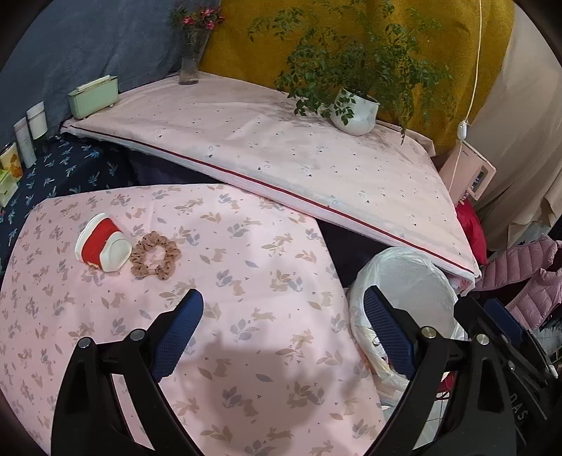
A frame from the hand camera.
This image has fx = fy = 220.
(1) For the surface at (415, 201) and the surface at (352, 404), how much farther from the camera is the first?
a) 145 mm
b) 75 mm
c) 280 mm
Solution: c)
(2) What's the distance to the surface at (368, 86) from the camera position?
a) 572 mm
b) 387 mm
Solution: a)
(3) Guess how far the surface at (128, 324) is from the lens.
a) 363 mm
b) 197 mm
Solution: b)
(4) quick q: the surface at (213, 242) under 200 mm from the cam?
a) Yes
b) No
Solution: b)
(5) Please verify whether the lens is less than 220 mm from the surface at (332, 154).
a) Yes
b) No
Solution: b)
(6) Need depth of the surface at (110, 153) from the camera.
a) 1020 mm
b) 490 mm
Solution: b)
